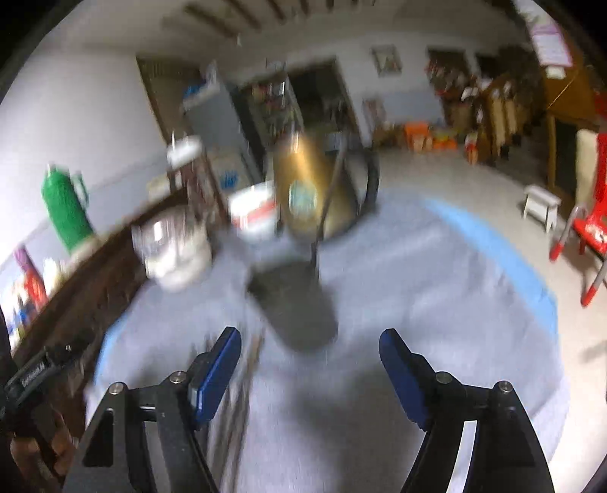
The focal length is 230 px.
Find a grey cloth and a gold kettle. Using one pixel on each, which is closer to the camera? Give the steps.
Grey cloth: pixel (329, 425), depth: about 18.7 cm
Gold kettle: pixel (302, 168), depth: about 38.7 cm
Compare the depths: 18.7 < 38.7
Closer to the camera: grey cloth
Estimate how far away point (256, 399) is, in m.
0.232
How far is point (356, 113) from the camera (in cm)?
370.7
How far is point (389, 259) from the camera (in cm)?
35.9
